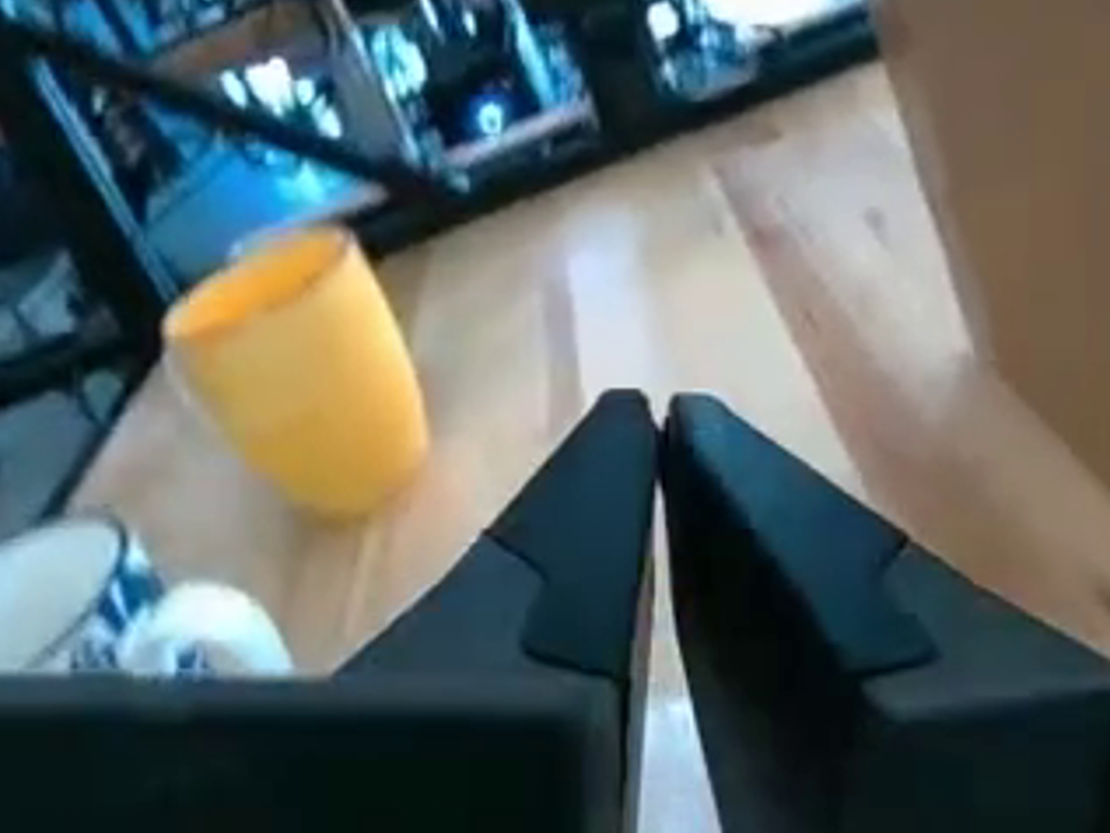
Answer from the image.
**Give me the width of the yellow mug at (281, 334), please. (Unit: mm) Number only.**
82

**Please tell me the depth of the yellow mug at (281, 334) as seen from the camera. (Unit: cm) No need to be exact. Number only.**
44

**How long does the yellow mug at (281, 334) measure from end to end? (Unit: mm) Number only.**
124

